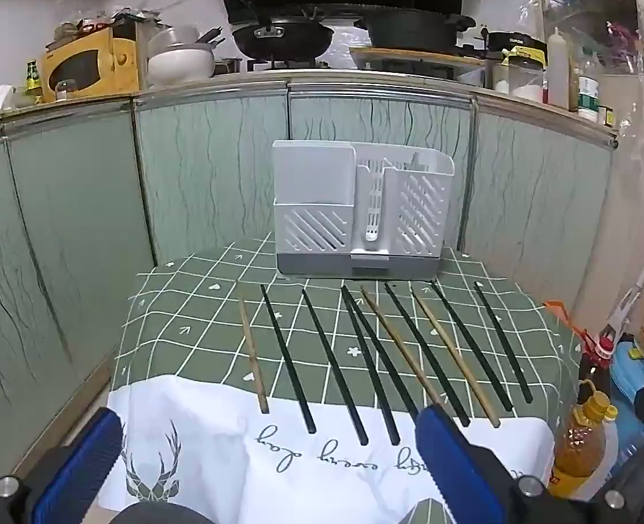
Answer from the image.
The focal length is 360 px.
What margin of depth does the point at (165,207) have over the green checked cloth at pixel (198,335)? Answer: 59.9 cm
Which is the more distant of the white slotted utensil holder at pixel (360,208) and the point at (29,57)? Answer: the point at (29,57)
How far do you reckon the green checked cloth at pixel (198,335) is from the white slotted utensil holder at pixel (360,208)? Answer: 26.0 cm
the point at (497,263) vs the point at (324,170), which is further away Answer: the point at (497,263)
